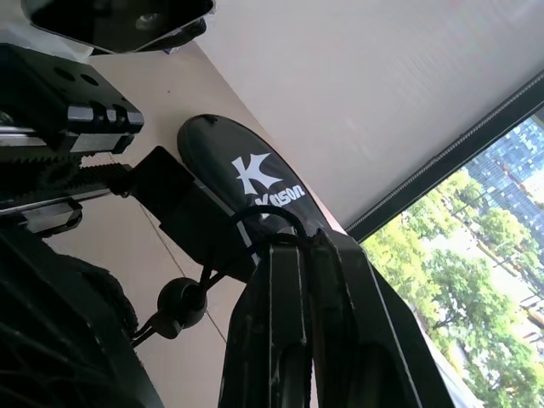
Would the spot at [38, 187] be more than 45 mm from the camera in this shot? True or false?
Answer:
true
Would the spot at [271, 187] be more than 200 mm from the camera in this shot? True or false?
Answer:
true
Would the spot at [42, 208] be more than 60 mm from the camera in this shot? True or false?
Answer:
true
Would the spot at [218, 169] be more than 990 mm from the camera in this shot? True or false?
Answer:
false
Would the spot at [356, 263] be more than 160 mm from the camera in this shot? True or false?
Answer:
false
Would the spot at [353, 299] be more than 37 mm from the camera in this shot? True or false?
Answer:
true
